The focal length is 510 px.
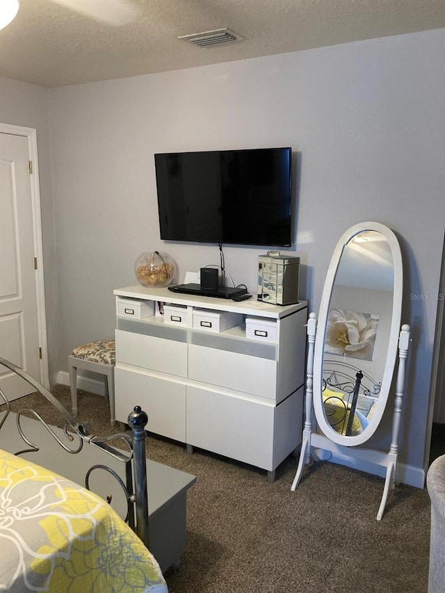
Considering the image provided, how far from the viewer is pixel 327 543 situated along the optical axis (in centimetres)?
239

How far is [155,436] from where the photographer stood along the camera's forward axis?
3.42m

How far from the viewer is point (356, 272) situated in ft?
9.24

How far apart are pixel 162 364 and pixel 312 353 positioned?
977mm

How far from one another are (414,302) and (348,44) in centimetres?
145

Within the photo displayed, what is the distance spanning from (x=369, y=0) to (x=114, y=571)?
238cm

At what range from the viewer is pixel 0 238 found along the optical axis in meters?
3.81

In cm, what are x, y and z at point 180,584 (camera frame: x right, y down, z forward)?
(-18, 122, 214)

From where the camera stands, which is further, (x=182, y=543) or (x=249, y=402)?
(x=249, y=402)

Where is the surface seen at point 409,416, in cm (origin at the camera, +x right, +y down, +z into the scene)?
(107, 69, 289)

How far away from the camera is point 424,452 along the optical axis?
288 centimetres

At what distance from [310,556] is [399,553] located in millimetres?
415

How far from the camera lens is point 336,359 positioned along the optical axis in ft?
9.38

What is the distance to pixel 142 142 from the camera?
11.8 feet

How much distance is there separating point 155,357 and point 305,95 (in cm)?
183

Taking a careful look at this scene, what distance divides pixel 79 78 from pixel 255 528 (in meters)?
3.19

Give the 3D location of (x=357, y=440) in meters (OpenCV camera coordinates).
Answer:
(0.73, 0.77, 2.72)

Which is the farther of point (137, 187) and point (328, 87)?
point (137, 187)

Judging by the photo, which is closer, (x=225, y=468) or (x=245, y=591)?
(x=245, y=591)

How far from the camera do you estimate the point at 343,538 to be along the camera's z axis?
2428mm

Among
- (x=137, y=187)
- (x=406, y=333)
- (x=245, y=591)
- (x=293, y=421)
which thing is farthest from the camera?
(x=137, y=187)

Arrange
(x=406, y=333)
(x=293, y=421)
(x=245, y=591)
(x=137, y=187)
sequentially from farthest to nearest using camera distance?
(x=137, y=187) → (x=293, y=421) → (x=406, y=333) → (x=245, y=591)

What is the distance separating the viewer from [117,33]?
2609 mm
